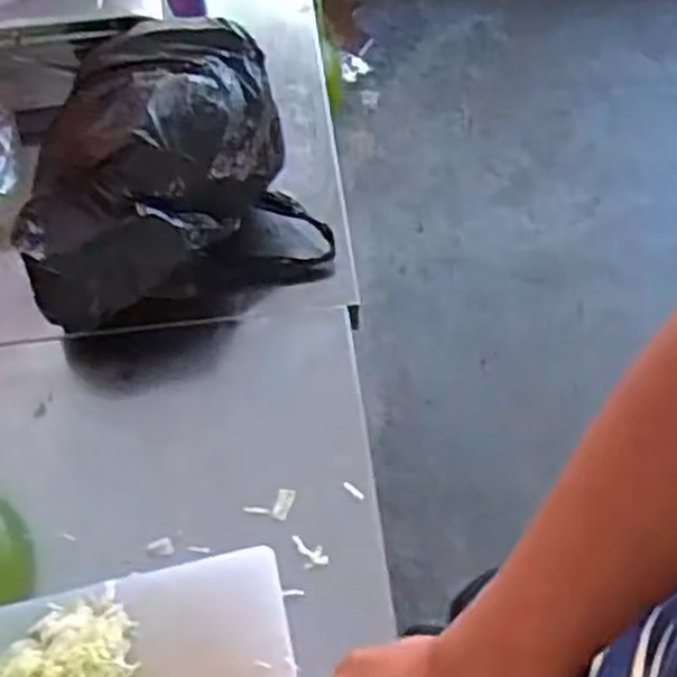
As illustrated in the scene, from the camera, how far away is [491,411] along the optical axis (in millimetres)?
1482

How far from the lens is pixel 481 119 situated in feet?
6.03

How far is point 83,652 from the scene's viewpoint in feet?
1.66

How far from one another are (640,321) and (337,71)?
33.12 inches

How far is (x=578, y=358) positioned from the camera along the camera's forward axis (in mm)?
1558

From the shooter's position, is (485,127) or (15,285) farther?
(485,127)

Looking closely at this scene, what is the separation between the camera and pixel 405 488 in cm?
139.5

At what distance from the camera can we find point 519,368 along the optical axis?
1523 mm

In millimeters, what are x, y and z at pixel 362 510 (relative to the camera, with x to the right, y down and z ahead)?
(16, 114, 586)

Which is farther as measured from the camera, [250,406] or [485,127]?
[485,127]

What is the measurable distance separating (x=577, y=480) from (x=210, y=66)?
0.43 metres

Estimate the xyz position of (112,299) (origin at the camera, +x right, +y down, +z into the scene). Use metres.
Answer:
(-0.157, -0.027, 0.608)

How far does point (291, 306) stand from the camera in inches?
26.99

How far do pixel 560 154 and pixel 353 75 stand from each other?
0.48 meters

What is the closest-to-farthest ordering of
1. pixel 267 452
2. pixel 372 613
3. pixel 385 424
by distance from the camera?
pixel 372 613 → pixel 267 452 → pixel 385 424

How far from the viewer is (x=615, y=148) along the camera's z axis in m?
1.82

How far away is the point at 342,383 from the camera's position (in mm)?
643

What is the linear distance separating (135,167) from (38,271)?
0.331 feet

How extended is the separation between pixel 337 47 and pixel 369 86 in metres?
0.15

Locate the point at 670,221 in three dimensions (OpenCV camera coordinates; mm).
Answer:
(653, -230, 1730)

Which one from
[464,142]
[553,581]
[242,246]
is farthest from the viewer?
[464,142]

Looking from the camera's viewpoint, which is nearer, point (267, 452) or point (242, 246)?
point (267, 452)

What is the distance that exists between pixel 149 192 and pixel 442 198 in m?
1.16
